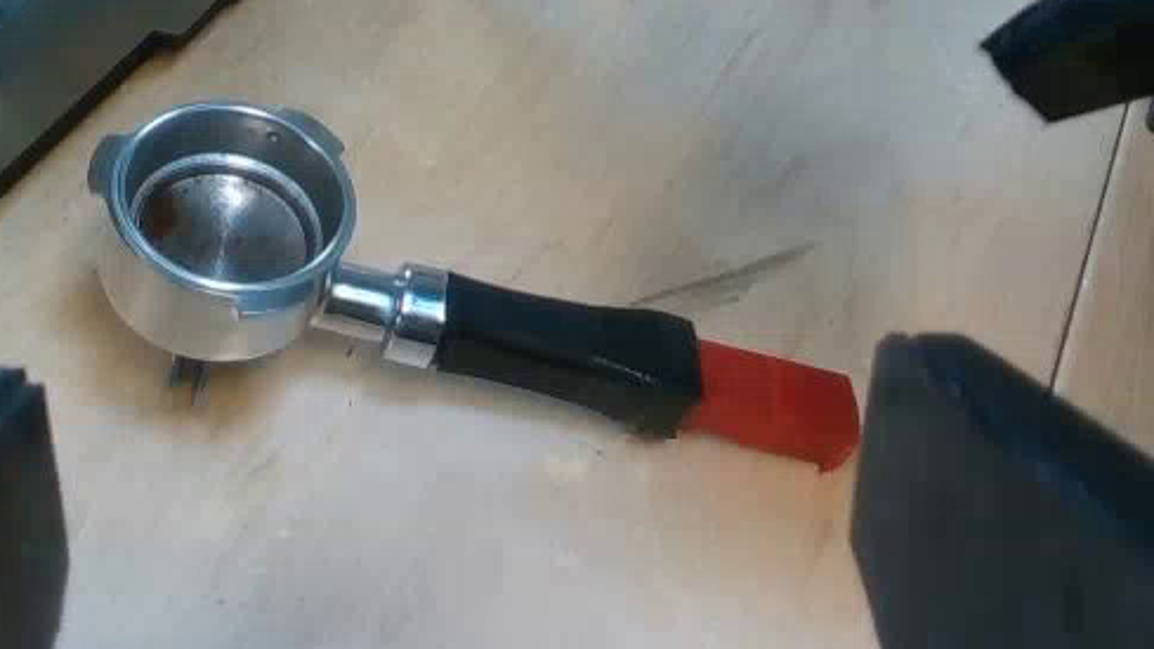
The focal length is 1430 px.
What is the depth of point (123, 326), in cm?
38.7
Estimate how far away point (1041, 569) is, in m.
0.090
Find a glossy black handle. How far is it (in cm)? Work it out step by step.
Position in the image: (617, 362)
Edges: (447, 321), (701, 384)
Size in pixels = √((701 − 447)² + (384 − 321)²) = 262 px
Physical size ≈ 6.8 cm
Distance = focal length × physical size / size in pixels = 1430 × 6.8 / 262 = 37.1 cm
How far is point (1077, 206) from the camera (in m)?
0.463
